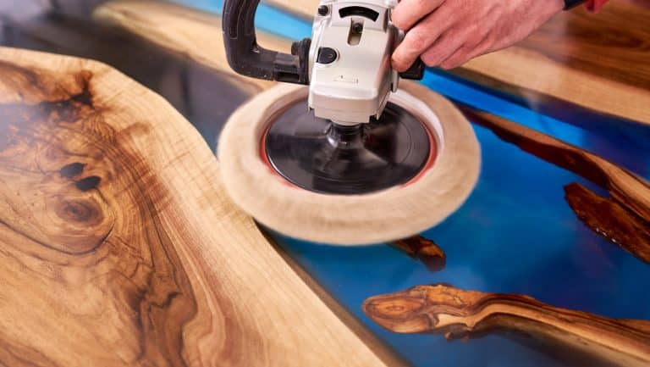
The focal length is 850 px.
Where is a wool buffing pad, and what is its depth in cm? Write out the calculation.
Pixel: (350, 208)
Opposite edges: (223, 175), (477, 175)
Apparent size = 477 − 223 = 254 px
Actual size ≈ 20.5 cm
Depth = focal length × actual size / apparent size = 850 × 20.5 / 254 = 68.6 cm
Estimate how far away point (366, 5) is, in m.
0.653
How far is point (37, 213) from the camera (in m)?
0.671
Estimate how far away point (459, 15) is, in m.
0.662
